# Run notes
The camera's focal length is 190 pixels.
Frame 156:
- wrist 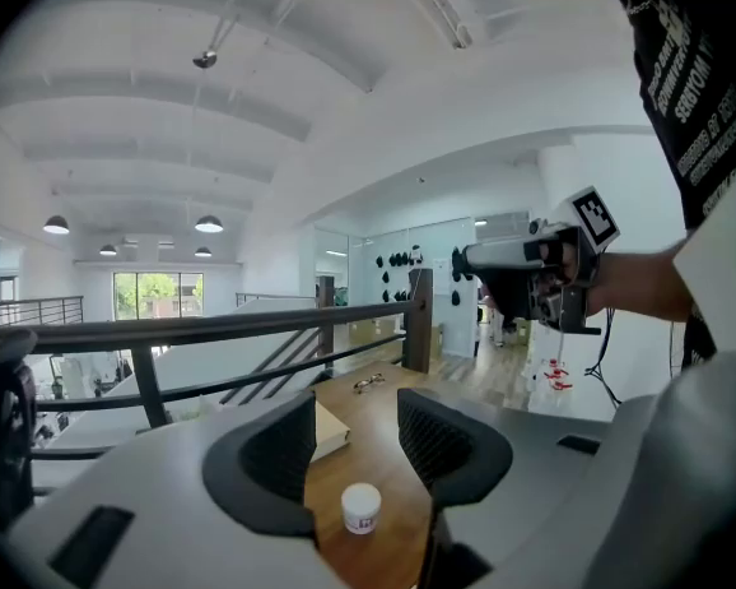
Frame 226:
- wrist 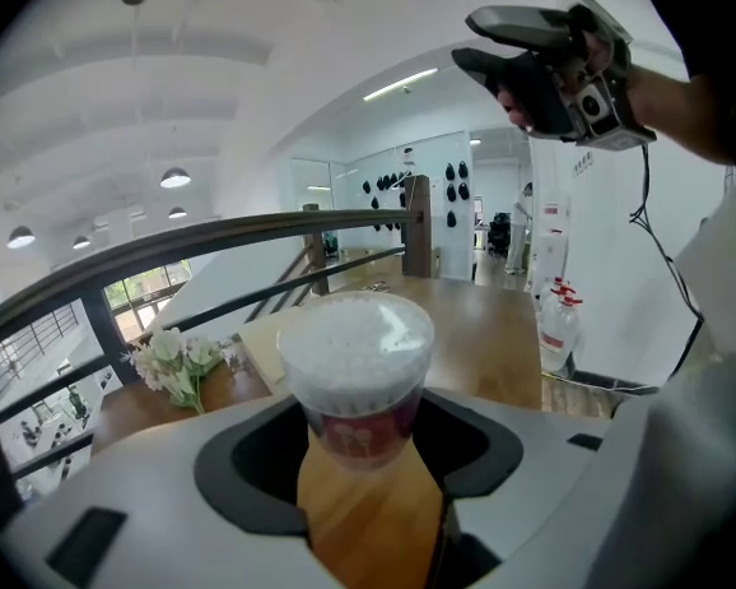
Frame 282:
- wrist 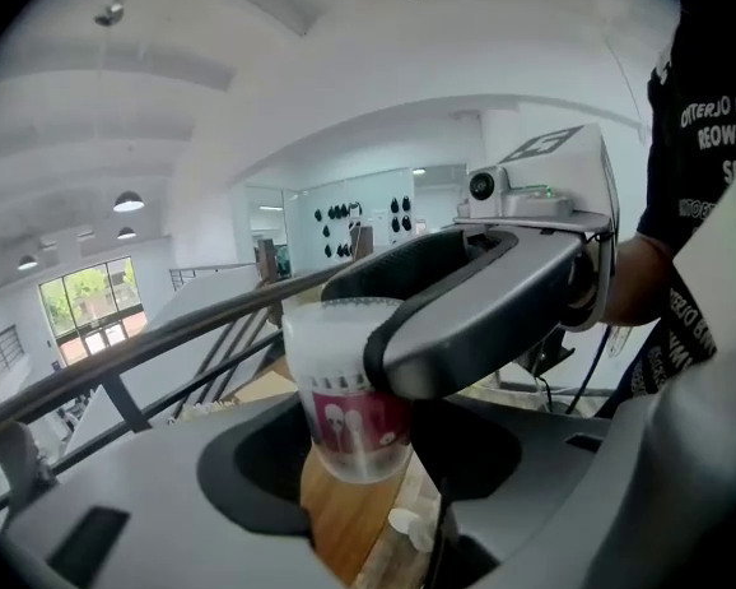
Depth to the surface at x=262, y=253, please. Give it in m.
about 2.13 metres
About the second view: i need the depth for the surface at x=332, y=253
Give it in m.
about 5.33 metres
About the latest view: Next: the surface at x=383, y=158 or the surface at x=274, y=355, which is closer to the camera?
the surface at x=274, y=355
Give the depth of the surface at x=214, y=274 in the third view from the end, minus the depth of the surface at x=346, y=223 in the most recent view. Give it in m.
1.32 metres
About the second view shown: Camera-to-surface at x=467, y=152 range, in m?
about 2.40 metres
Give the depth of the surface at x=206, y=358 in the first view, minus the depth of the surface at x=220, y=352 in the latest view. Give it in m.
-0.34 metres
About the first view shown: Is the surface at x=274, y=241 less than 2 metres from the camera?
no
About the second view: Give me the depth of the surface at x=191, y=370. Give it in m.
about 0.26 metres
